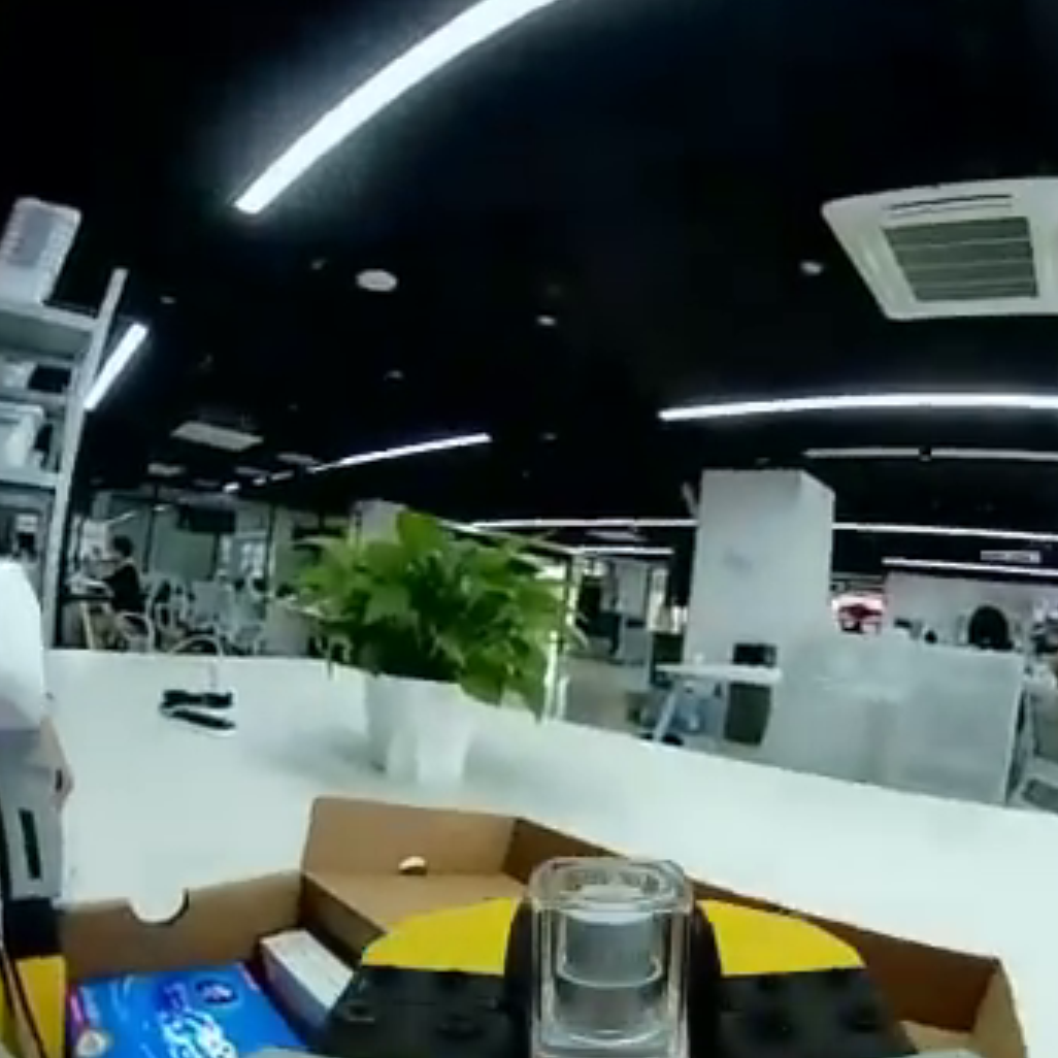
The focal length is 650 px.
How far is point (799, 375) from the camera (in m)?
3.406
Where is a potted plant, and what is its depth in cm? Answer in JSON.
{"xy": [443, 614], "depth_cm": 76.1}
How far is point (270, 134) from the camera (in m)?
1.783
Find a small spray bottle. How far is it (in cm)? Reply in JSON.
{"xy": [607, 1031], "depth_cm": 8.9}
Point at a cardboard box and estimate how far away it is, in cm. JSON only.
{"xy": [382, 864], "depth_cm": 31.2}
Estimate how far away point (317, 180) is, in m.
2.157
